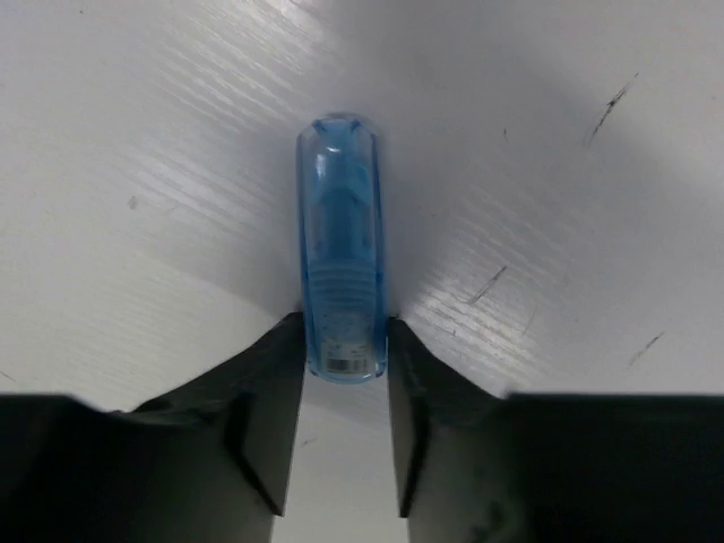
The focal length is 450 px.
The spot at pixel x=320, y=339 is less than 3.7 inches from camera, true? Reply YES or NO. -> NO
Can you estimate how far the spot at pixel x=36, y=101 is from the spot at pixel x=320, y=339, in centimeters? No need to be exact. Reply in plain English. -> Between the spot at pixel x=320, y=339 and the spot at pixel x=36, y=101, the distance is 10 centimeters.
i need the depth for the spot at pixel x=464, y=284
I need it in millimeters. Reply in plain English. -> The camera sees the spot at pixel x=464, y=284 at a depth of 142 millimeters.
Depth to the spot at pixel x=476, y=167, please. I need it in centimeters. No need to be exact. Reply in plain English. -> The spot at pixel x=476, y=167 appears at a camera distance of 12 centimeters.
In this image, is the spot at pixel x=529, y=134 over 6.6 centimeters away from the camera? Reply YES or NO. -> YES
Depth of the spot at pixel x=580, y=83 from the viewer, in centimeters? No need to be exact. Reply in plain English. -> The spot at pixel x=580, y=83 has a depth from the camera of 11 centimeters.
